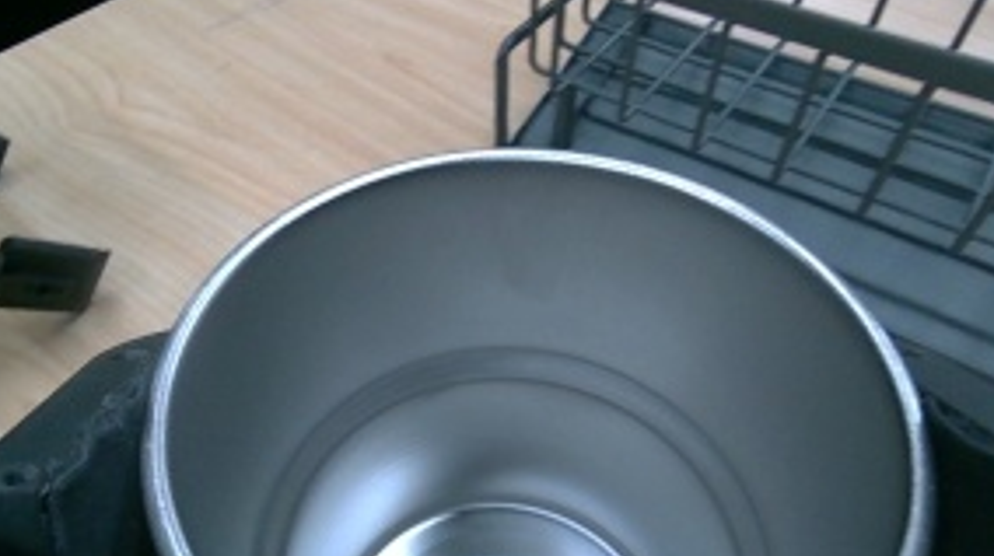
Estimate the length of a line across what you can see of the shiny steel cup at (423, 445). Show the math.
Real size ≈ 7.3 cm
Opposite edges: (148, 445), (925, 445)
Size in pixels = 925 − 148 = 777 px
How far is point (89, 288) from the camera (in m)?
0.270
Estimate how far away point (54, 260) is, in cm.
25.1
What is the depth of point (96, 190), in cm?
32.5
